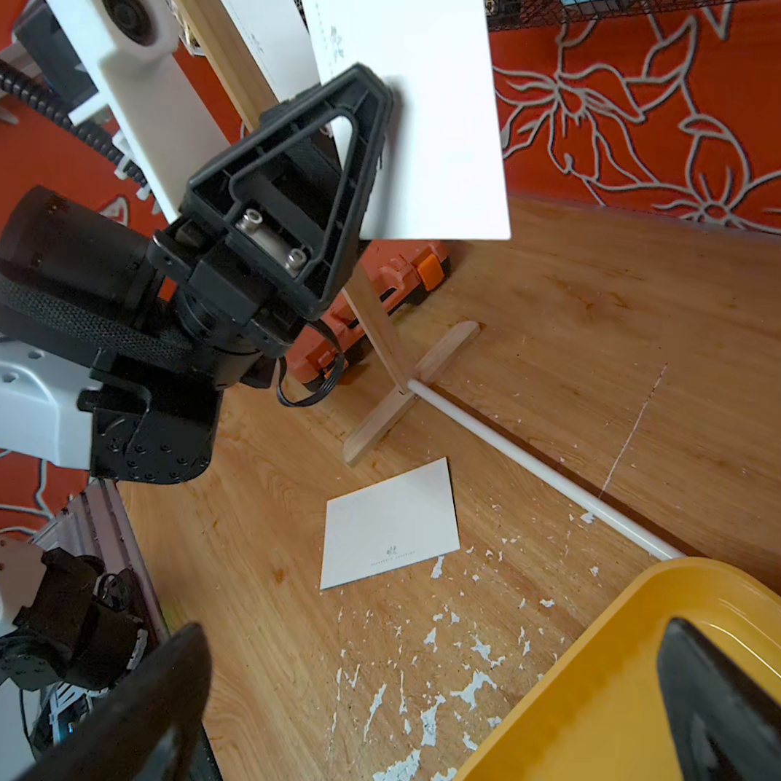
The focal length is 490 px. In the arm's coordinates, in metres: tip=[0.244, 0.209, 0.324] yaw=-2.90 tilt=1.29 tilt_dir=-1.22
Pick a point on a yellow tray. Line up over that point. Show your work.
Yellow tray: pixel (580, 753)
Spot straight below the gripper: below the picture
Gap right in the picture ≈ -0.012 m
Gap up in the picture ≈ 0.036 m
Picture right, in the arm's axes = (cos(yaw), sin(yaw)) = (cos(-2.90), sin(-2.90)) = (-0.971, -0.239)
Picture up, in the arm's axes = (-sin(yaw), cos(yaw)) = (0.239, -0.971)
Move = gap right × picture right + gap up × picture up = -0.012 × (-0.971, -0.239) + 0.036 × (0.239, -0.971) = (0.020, -0.032) m
Target = tip + move = (0.244, 0.209) + (0.020, -0.032) = (0.264, 0.177) m
Length of the move = √(0.020² + (-0.032)²) = 0.038 m
Lined up to begin with (within 0.02 m)? 0.038 ≥ 0.02, so no
